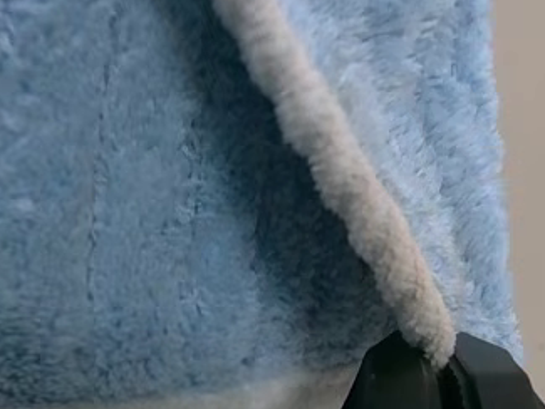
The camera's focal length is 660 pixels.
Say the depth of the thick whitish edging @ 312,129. 3.1 inches
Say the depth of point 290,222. 3.5 inches
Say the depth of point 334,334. 3.8 inches
